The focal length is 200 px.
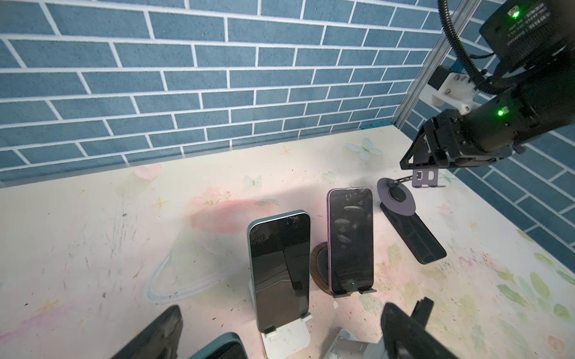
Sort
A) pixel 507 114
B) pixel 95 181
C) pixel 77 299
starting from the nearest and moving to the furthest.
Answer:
pixel 507 114 → pixel 77 299 → pixel 95 181

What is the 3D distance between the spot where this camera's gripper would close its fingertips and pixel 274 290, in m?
0.15

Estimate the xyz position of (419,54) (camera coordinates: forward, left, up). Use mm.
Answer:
(578, -398, 370)

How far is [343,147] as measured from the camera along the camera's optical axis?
1.950 feet

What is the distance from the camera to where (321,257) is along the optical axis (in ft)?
1.18

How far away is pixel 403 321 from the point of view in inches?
3.06

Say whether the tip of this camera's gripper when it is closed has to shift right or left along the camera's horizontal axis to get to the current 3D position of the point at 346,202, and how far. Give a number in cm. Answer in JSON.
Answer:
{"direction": "right", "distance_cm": 9.4}

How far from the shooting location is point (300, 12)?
388 mm

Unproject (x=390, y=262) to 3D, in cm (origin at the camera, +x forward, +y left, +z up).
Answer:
(38.4, -21.0, -12.6)

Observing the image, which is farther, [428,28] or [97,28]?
[428,28]

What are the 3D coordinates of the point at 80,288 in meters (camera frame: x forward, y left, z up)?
(0.289, 0.289, -0.129)

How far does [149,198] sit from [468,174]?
86.5 cm

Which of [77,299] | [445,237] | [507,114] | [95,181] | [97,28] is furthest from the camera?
[445,237]

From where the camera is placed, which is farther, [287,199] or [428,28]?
[428,28]

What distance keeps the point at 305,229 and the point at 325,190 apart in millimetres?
270

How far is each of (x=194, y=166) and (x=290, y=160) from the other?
23.1cm

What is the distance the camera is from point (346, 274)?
0.29m

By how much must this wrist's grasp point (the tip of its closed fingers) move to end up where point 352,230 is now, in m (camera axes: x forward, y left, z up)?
(0.197, -0.104, -0.002)

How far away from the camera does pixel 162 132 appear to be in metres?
0.45

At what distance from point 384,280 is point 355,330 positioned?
0.10 meters

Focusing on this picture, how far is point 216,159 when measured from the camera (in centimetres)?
48.5

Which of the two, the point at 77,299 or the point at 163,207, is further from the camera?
the point at 163,207

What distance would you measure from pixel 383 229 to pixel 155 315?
1.414 ft

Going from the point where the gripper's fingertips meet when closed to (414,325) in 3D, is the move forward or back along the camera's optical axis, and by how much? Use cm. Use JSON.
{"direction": "back", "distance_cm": 1.9}

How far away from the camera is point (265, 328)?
0.25 m

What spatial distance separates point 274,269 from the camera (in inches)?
8.74

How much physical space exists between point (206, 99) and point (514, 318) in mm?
709
